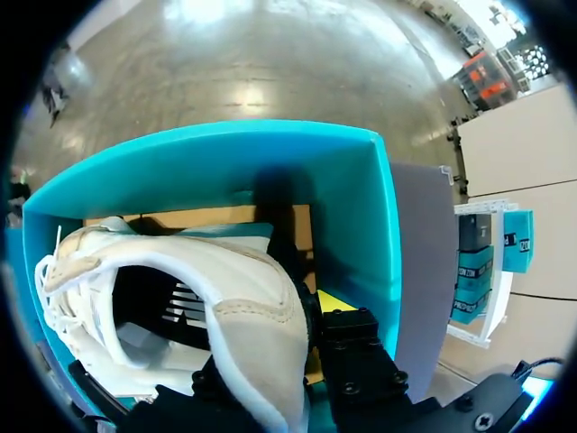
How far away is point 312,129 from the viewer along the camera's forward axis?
0.270ft

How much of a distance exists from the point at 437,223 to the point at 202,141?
37.1 cm

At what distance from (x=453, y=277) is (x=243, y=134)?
44.8 cm

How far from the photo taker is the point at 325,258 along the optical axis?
0.616ft

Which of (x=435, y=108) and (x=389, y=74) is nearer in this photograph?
(x=389, y=74)

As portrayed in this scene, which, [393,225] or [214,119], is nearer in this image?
[393,225]

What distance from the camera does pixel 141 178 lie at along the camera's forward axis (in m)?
0.089

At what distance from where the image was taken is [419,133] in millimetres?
1331

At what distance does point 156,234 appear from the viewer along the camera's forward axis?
0.178 metres

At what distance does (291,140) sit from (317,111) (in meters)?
1.231

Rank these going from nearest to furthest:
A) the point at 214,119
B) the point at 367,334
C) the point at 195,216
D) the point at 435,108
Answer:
1. the point at 367,334
2. the point at 195,216
3. the point at 214,119
4. the point at 435,108

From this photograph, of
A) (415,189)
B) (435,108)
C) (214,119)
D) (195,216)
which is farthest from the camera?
(435,108)

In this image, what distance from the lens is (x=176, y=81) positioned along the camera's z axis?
0.870 m

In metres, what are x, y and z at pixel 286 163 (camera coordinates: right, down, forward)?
(-0.009, -0.035, 0.111)

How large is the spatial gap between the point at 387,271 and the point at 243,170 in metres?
0.103

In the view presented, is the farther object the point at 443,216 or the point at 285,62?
the point at 285,62

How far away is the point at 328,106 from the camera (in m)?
1.122

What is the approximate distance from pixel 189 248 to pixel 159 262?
0.055ft

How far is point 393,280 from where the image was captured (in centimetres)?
8.9

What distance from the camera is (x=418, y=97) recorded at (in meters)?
1.401

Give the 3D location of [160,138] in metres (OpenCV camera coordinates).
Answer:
(-0.066, -0.039, 0.065)

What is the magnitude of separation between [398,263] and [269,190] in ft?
0.384

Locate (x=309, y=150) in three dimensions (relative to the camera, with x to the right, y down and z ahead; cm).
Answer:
(0.4, -3.8, 9.7)
